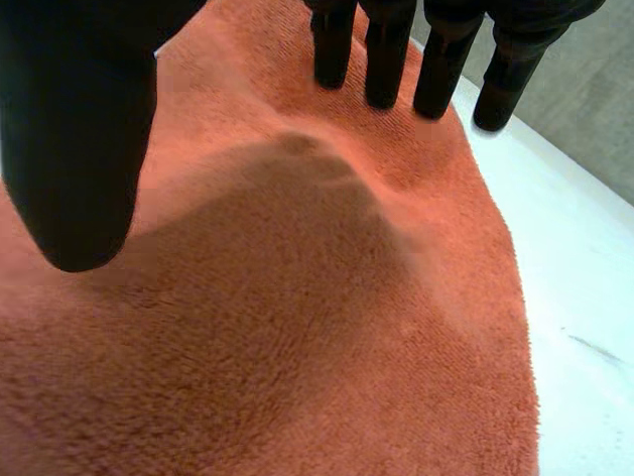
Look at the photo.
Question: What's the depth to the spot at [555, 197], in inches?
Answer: 17.7 inches

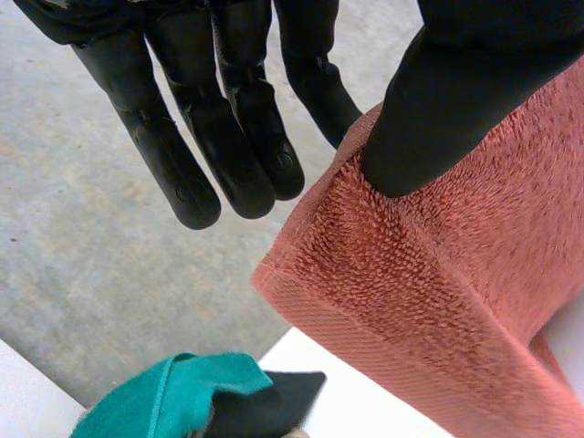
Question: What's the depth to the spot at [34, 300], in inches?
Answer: 23.9 inches

